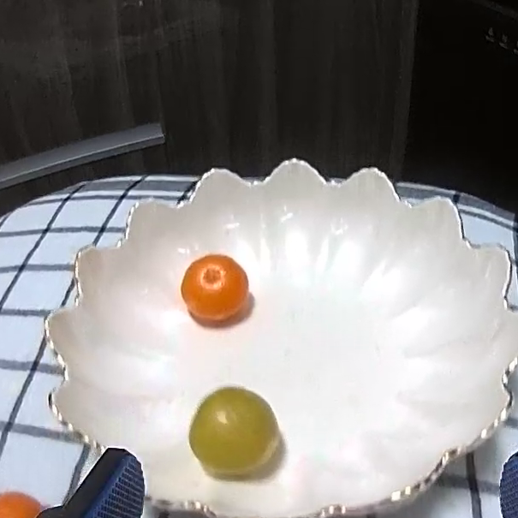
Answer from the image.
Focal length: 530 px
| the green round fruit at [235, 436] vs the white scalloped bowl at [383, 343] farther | the white scalloped bowl |
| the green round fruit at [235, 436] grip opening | 4.6 centimetres |
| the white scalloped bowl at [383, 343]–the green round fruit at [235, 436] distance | 13.6 centimetres |
